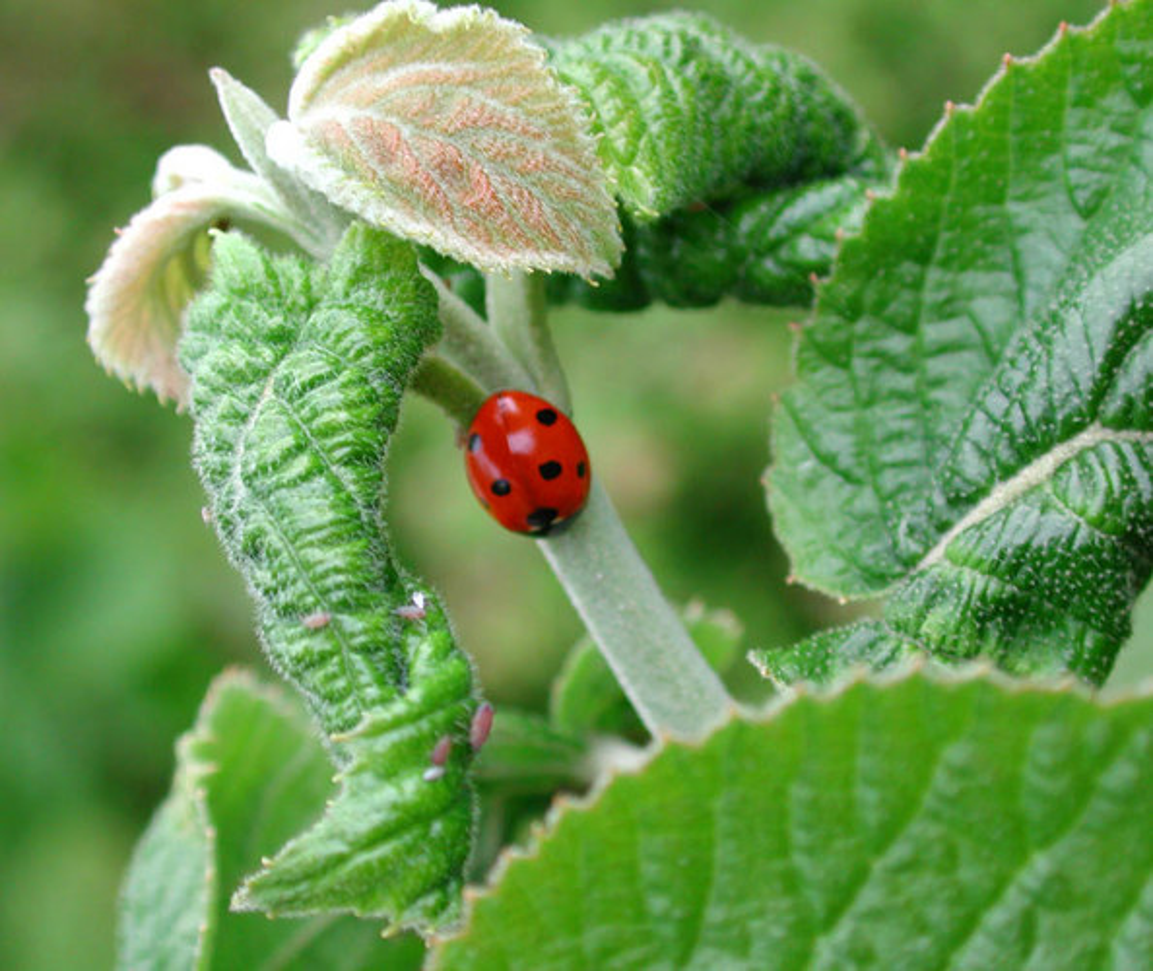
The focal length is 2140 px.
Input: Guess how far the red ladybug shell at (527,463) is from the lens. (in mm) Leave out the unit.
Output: 98
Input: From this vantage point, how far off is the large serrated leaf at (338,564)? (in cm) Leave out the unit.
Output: 8.5
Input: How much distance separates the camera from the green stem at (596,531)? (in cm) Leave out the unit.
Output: 10.4
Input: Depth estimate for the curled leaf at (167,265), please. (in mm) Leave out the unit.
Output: 103
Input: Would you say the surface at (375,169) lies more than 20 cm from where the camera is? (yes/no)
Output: no
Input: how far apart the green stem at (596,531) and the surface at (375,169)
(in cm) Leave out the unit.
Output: 2.2
